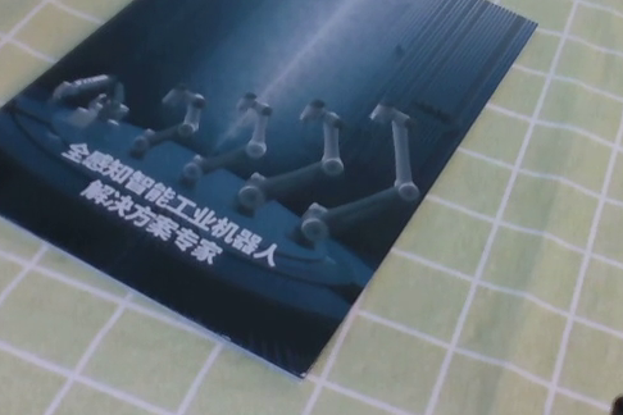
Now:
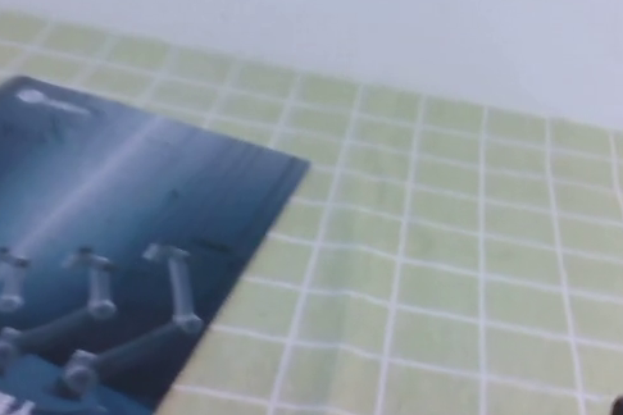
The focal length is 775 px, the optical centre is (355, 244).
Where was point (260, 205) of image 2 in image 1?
[482, 71]
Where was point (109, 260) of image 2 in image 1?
[339, 117]
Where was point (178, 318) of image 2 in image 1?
[398, 184]
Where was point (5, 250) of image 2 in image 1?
[252, 96]
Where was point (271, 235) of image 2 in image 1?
[489, 105]
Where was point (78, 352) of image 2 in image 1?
[313, 205]
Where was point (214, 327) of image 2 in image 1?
[430, 197]
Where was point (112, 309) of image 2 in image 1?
[340, 167]
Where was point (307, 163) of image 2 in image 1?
[532, 24]
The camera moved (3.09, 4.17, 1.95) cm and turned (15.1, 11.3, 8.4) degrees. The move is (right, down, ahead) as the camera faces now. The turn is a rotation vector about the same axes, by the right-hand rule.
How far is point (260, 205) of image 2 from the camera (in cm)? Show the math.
Match in image 1: (482, 71)
Lens distortion: small
Corrected for the turn = (482, 71) rotated by (-15.1, -11.3, -8.4) degrees = (316, 274)
Parallax in y = 274 - 205 = 69 px
Pixels from centre = 274 - 244 = 30 px
Depth = (focal length × move down - pixels from centre × move ahead) / parallax = (775 × 4.17 - 30 × 1.95) / 69 = (3231.75 - 58.5) / 69 = 3173.25 / 69 = 46.0 cm
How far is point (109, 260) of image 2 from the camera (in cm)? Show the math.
Match in image 1: (339, 117)
Lens distortion: small
Corrected for the turn = (339, 117) rotated by (-15.1, -11.3, -8.4) degrees = (180, 337)
Parallax in y = 337 - 260 = 77 px
Pixels from centre = 337 - 244 = 93 px
Depth = (focal length × move down - pixels from centre × move ahead) / parallax = (775 × 4.17 - 93 × 1.95) / 77 = (3231.75 - 181.35) / 77 = 3050.4 / 77 = 39.6 cm
